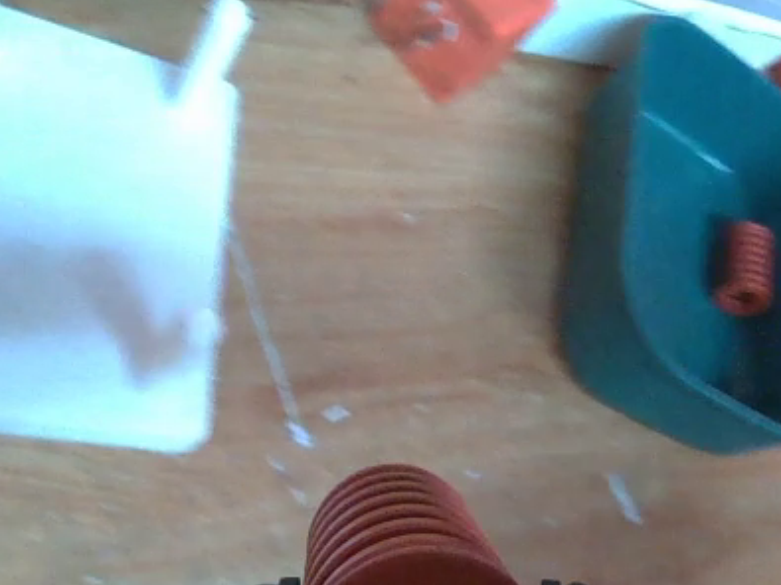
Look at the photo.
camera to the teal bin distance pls Around 0.516 metres.
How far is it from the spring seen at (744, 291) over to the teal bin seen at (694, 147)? It's about 0.110 metres.
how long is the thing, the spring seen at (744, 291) It comes to about 0.059 metres.
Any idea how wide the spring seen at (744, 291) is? Approximately 0.030 metres.
